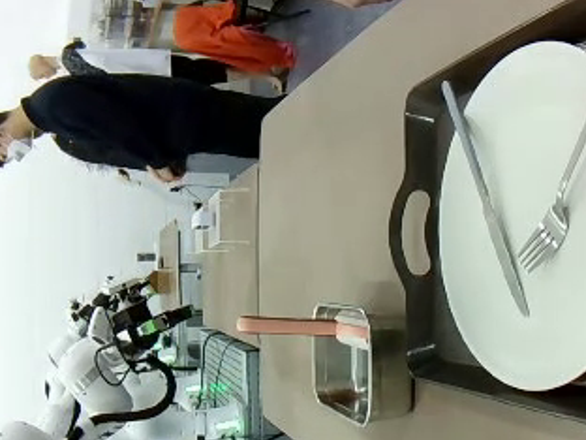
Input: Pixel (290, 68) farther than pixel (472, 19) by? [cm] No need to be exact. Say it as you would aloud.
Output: three hundred ninety-three centimetres
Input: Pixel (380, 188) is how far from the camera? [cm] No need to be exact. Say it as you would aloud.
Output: eighty-one centimetres
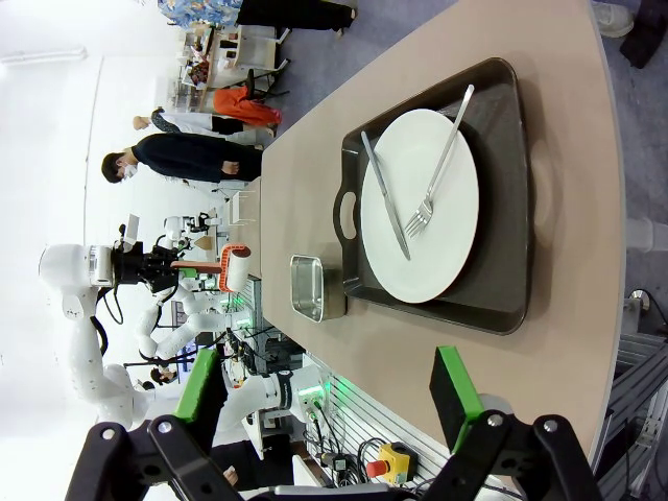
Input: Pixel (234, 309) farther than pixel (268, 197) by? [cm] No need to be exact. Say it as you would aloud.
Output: one hundred fifty-five centimetres
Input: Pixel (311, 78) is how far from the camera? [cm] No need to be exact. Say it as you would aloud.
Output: three hundred twenty-four centimetres
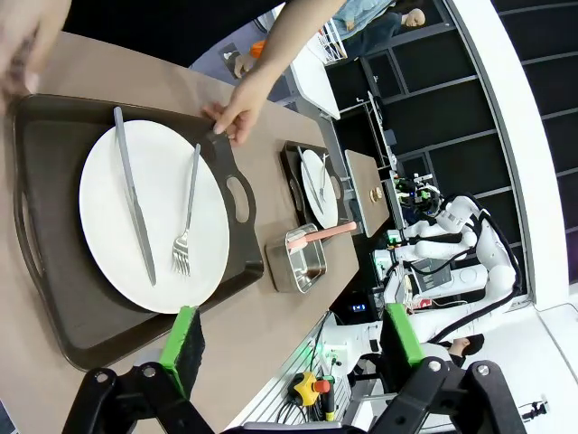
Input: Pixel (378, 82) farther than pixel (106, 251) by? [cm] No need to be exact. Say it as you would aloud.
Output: four hundred twenty-five centimetres
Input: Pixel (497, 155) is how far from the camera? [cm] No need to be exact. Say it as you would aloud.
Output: four hundred two centimetres
